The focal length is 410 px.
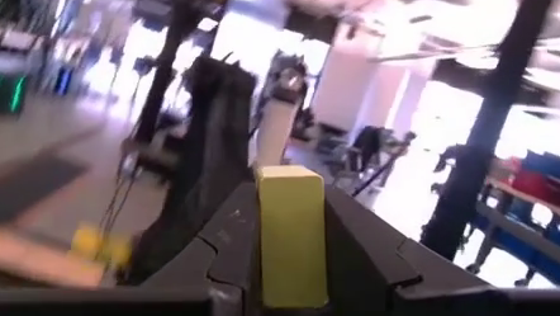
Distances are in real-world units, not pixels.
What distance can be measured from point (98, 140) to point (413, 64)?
12.027ft

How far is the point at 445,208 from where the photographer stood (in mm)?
568

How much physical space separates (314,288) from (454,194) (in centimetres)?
52.5

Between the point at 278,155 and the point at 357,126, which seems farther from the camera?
the point at 357,126

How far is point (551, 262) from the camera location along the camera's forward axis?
134.50 inches

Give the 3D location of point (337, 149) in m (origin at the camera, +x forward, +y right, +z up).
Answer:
(4.897, 0.661, 0.110)

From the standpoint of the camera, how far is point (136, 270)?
543 mm

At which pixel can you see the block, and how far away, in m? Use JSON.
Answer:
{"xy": [290, 236], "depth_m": 0.091}

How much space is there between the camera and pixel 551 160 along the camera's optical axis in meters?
3.669

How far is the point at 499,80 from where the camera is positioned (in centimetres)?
55.0

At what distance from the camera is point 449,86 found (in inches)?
187.43

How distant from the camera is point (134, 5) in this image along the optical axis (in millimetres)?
4714

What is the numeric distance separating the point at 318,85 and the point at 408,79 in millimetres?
1032

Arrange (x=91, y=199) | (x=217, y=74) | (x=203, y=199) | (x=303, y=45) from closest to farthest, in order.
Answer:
(x=203, y=199) < (x=217, y=74) < (x=91, y=199) < (x=303, y=45)

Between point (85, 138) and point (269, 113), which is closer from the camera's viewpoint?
point (269, 113)

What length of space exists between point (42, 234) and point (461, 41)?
4615 mm

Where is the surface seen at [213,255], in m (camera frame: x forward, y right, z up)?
(0.067, -0.011, -0.016)

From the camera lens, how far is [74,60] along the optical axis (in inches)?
186.54
